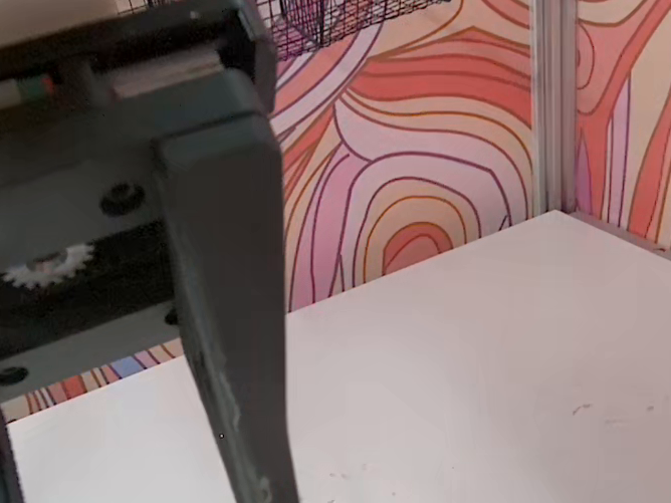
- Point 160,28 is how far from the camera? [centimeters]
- 11.8 cm
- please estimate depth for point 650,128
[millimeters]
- 756 mm
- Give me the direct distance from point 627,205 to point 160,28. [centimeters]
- 77.2 cm
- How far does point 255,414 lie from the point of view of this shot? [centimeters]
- 10.2 cm
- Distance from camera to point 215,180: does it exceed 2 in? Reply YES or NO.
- YES
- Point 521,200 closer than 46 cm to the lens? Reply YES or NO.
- NO
